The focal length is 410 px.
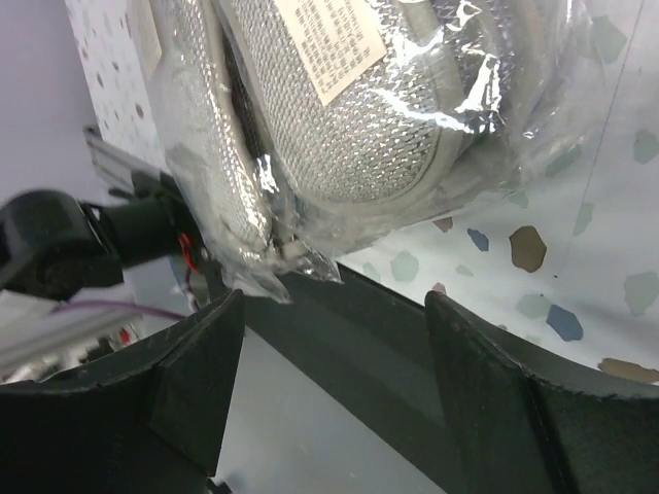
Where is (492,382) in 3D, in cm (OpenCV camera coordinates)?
(3.3, 2.7, 8.5)

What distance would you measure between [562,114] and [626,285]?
0.201 feet

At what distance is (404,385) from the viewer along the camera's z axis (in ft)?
0.766

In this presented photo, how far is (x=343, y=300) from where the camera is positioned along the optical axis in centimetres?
25.2

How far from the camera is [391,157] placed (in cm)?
11.6

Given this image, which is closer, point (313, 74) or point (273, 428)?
point (313, 74)

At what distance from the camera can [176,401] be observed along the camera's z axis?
87mm

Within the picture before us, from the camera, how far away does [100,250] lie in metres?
0.330

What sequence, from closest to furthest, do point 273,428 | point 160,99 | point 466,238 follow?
point 466,238 < point 160,99 < point 273,428

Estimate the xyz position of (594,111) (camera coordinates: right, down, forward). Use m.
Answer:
(0.080, -0.044, 0.125)

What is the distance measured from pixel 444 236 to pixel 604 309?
6.8 centimetres

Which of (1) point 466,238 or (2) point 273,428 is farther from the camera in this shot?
(2) point 273,428

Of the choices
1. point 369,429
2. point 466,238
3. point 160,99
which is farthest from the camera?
point 369,429

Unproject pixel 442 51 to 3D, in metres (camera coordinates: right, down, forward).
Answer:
(0.025, -0.049, 0.098)

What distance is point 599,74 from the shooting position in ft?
0.398

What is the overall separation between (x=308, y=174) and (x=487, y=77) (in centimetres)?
7.3

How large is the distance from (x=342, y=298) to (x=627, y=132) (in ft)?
0.556

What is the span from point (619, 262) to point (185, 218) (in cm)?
34.3

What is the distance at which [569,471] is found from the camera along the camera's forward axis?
0.062 metres

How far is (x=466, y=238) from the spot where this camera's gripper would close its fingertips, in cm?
6.8

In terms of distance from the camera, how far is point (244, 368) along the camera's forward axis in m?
0.421

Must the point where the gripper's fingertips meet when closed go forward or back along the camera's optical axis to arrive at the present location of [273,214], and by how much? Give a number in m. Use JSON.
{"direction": "forward", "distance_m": 0.041}

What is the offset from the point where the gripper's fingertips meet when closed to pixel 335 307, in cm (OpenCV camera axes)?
(0.0, 1.7, 11.1)

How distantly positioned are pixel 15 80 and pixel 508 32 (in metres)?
0.632

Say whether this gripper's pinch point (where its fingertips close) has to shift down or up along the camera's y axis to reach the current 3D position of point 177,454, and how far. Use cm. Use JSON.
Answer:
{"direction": "down", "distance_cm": 2.6}

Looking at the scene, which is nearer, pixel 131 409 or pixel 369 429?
pixel 131 409

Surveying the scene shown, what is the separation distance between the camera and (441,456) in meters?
0.229
